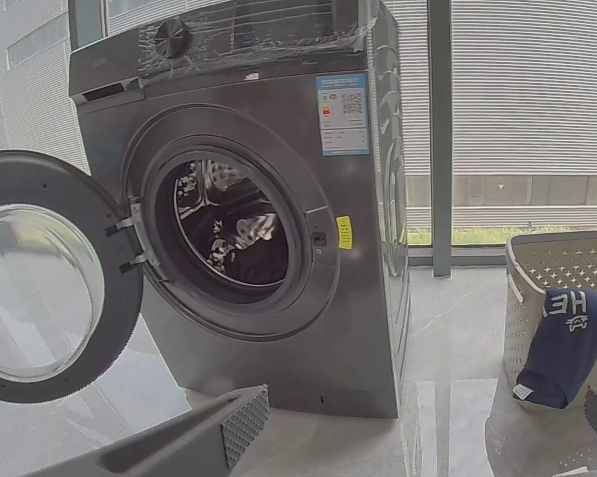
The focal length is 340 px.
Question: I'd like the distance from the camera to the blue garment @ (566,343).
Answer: About 0.45 metres.

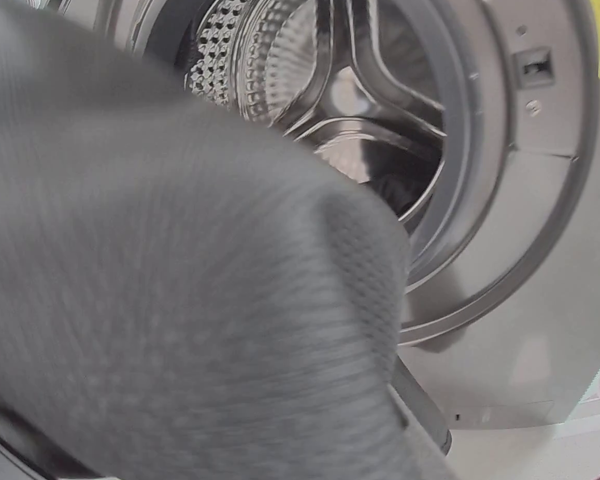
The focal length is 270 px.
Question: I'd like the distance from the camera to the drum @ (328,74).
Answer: About 0.38 metres.

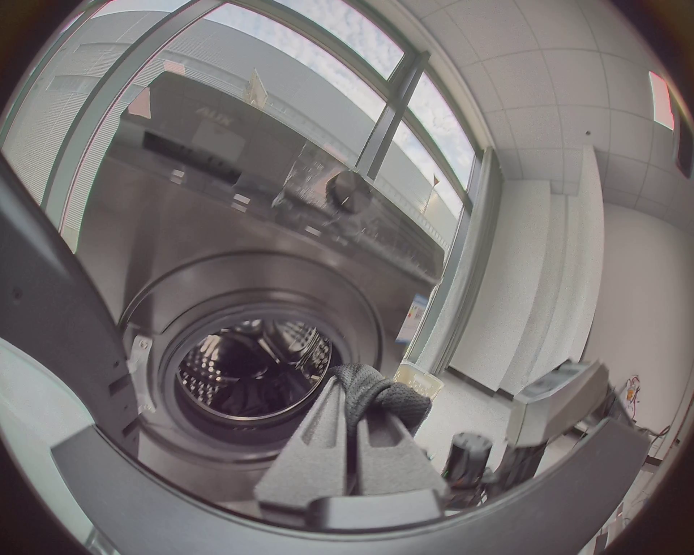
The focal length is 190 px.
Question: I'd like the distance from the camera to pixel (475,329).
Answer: About 1.99 metres.

